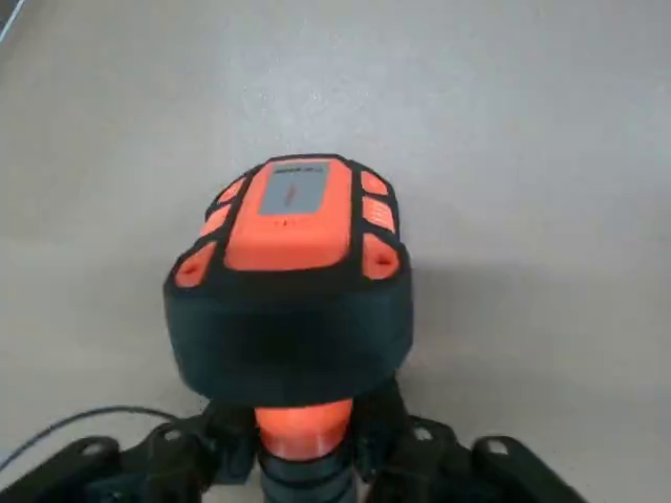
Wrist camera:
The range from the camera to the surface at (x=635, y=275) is 181 millimeters.
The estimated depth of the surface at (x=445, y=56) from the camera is 171 millimeters.
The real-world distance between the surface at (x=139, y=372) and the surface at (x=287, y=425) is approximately 120 millimeters.
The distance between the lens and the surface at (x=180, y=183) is 181 millimeters.
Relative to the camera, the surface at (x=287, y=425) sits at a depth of 107 millimeters.
